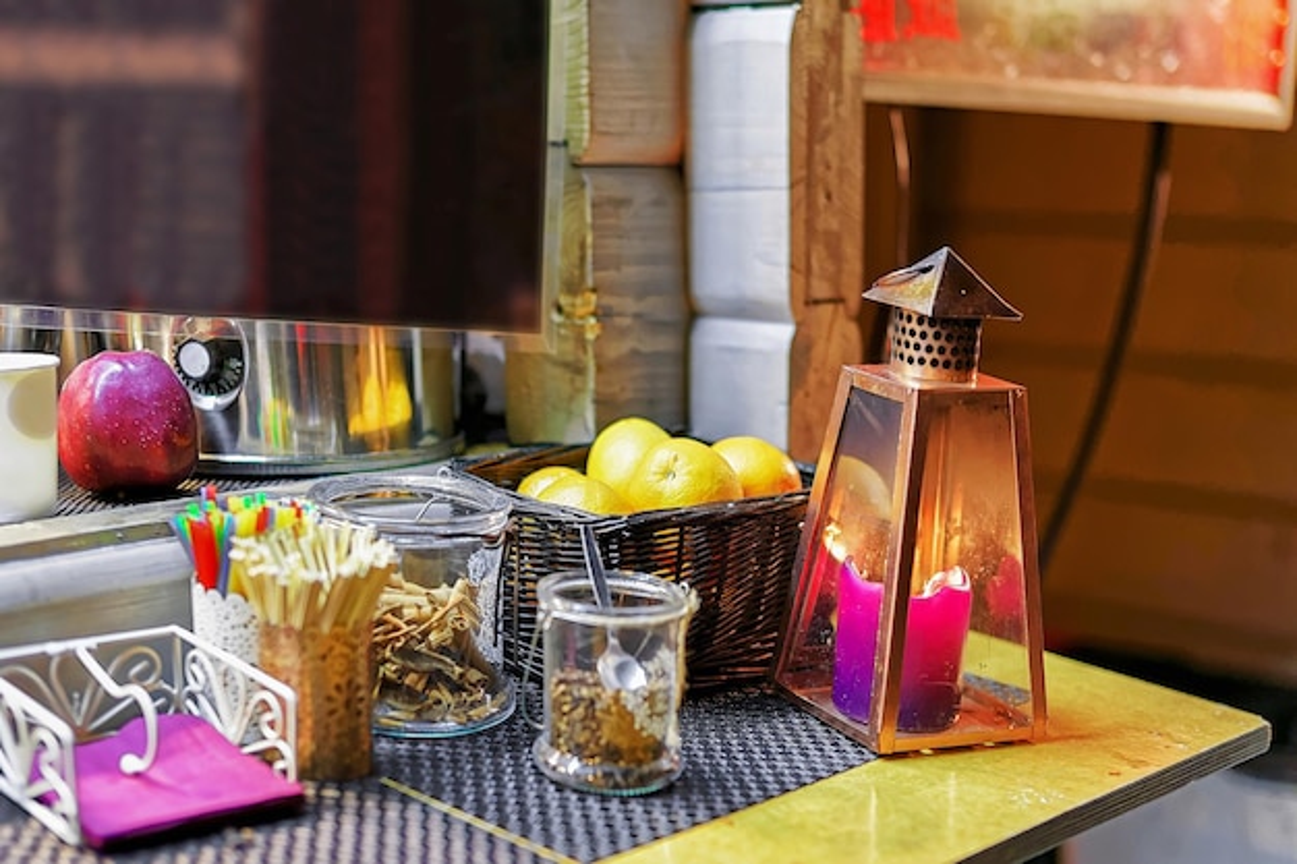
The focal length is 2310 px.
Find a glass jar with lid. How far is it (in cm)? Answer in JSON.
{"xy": [434, 597], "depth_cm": 134.1}
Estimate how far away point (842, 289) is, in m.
1.69
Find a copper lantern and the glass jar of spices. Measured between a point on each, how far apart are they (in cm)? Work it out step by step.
Copper lantern: pixel (920, 535), depth ≈ 135.5 cm
Glass jar of spices: pixel (606, 699), depth ≈ 125.8 cm
Difference across the image ≈ 20.1 cm
Depth difference = 135.5 - 125.8 = 9.7 cm
Straight-line distance = sqrt(difference across the image^2 + depth difference^2) = sqrt(20.1^2 + 9.7^2) = 22.3 cm
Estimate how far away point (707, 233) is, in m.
1.68
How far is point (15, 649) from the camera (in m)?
1.27
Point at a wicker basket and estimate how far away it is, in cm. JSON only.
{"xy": [661, 550], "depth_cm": 136.2}
